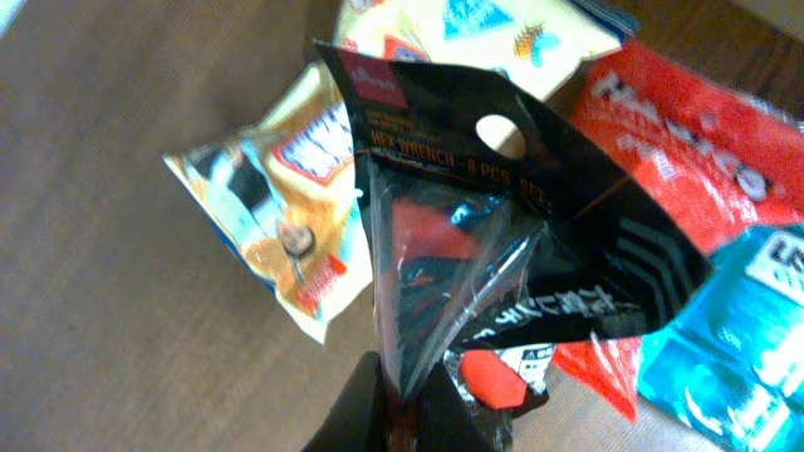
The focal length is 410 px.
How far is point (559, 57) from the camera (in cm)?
17.8
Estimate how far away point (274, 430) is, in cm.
24.1
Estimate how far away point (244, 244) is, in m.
0.214
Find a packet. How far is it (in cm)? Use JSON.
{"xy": [269, 180], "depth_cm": 20.5}
